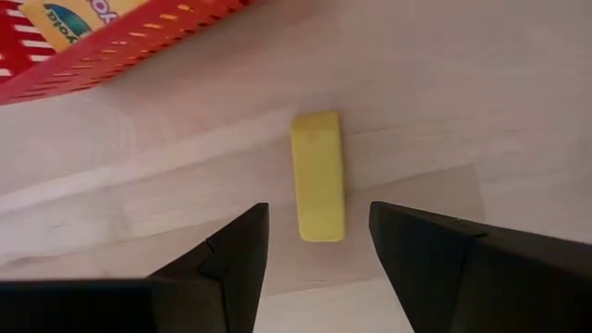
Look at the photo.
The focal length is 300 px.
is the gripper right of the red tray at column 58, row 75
Yes.
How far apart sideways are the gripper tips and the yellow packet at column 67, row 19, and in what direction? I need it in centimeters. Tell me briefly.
Maybe 11.0 centimeters to the left.
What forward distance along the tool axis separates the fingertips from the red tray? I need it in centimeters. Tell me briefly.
The red tray: 2.0 centimeters.
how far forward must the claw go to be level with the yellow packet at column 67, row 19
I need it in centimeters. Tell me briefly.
4.7 centimeters more.
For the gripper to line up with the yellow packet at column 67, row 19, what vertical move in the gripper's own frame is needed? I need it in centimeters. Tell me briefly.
Move 6.9 centimeters up.
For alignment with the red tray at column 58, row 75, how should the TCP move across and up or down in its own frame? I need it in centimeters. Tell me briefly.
It's 10.0 centimeters to the left and 4.8 centimeters up.
